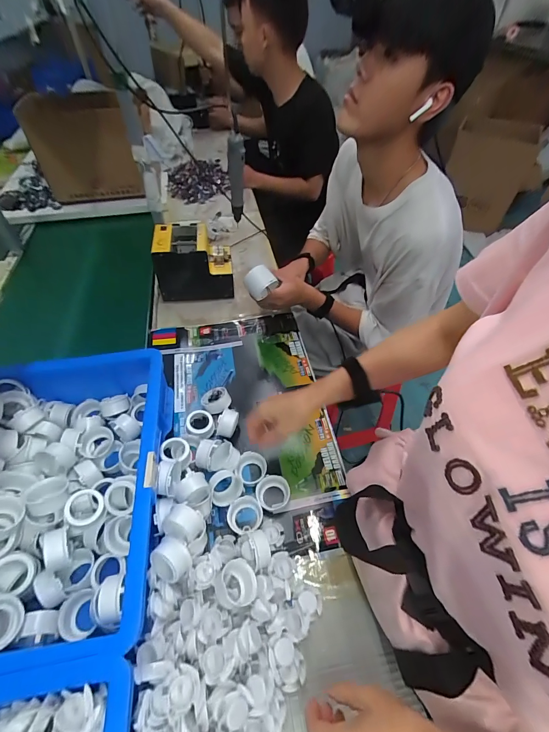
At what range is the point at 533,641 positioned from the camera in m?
0.164

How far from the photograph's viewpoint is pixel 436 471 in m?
0.226

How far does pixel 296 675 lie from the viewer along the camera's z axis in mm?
403

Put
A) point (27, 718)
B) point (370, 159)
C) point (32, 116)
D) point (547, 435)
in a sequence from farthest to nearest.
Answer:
1. point (32, 116)
2. point (370, 159)
3. point (27, 718)
4. point (547, 435)

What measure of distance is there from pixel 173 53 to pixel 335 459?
2103 mm

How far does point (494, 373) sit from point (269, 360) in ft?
1.784

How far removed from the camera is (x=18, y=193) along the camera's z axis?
1.099 meters

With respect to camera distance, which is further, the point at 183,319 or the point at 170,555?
the point at 183,319

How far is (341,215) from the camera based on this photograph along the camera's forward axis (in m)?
0.858

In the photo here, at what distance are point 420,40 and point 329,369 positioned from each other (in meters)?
0.671

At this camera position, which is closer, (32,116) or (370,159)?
(370,159)

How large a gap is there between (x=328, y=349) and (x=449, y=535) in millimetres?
719

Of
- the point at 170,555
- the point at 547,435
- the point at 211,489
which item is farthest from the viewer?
the point at 211,489

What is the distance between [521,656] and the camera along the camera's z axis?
0.572 feet

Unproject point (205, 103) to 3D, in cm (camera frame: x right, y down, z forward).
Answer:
(-35.3, -133.2, 166.9)

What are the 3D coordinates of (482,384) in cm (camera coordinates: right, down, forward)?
(12.6, 1.1, 19.8)

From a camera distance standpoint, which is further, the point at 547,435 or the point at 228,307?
the point at 228,307

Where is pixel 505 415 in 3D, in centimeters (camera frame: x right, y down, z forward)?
(13.0, 2.8, 18.5)

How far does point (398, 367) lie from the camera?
43.5 cm

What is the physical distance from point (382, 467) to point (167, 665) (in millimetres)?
322

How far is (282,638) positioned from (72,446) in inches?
15.98

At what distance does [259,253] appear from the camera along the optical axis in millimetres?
992

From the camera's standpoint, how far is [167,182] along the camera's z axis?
46.33 inches
